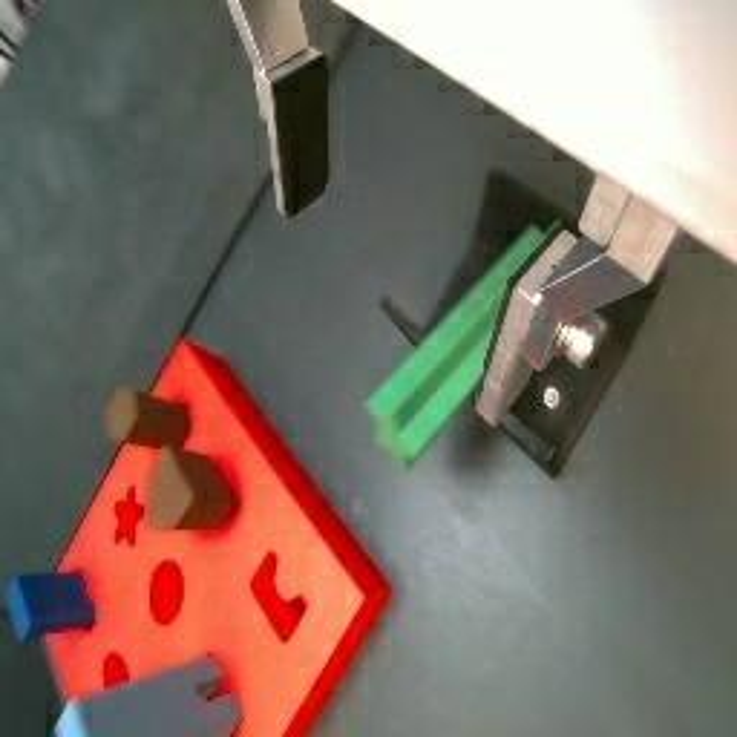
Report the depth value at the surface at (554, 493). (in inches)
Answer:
11.3 inches
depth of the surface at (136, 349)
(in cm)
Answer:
44.2 centimeters
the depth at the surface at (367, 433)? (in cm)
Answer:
35.1 centimeters
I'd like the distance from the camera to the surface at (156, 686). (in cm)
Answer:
26.5 centimeters
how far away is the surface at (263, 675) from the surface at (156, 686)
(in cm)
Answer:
6.5 centimeters
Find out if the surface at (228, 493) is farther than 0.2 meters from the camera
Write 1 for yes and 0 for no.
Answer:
1
